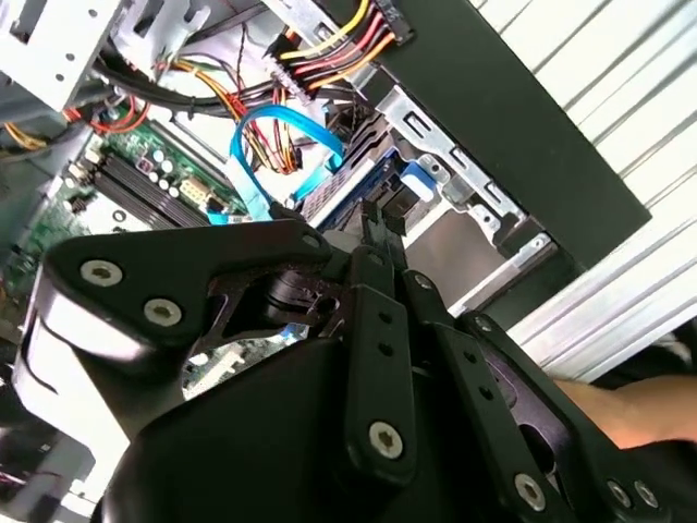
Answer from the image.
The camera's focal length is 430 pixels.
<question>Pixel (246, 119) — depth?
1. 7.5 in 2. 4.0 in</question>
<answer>1</answer>
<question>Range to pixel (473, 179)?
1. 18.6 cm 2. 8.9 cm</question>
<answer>1</answer>
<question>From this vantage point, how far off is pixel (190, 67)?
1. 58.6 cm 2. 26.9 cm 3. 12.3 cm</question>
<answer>2</answer>
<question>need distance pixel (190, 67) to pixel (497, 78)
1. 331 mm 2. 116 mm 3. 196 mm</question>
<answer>3</answer>
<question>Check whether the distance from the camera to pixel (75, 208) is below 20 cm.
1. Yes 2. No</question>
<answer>2</answer>
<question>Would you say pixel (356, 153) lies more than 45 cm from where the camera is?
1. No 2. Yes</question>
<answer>1</answer>
